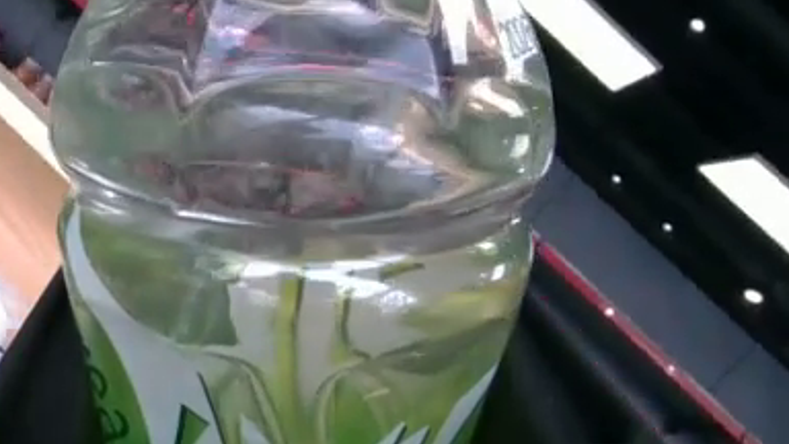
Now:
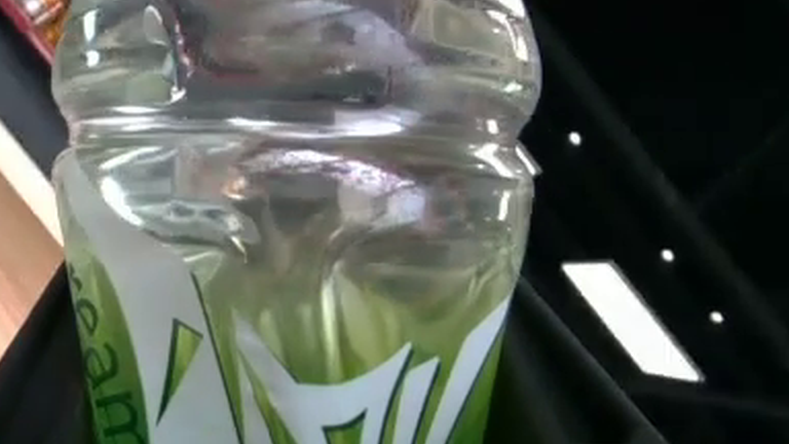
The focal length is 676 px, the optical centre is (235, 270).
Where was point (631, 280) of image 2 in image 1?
[784, 174]
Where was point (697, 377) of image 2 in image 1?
out of view
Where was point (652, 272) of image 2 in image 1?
out of view
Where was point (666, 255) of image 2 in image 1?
out of view
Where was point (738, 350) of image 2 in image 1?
out of view
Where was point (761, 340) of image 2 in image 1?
out of view
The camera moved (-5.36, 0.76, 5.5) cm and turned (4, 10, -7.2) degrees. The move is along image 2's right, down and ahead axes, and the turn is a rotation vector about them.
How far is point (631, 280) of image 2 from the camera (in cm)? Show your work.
Match in image 1: (784, 174)
Lens distortion: small
Without the rotation = (784, 174) rotated by (-4, -10, 7.2) degrees = (613, 284)
Parallax in x = 613 - 631 = -18 px
Pixels from centre = 613 - 235 = 378 px
Depth = (focal length · move right - pixels from centre · move ahead) / parallax = (676 · (-5.36) - 378 · 5.5) / (-18) = (-3623.36 - 2079) / (-18) = -5702.36 / (-18) = 316.8 cm
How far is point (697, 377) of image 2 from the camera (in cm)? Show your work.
Match in image 1: out of view, so can't triangulate
Estimated depth ≈ 313.1 cm
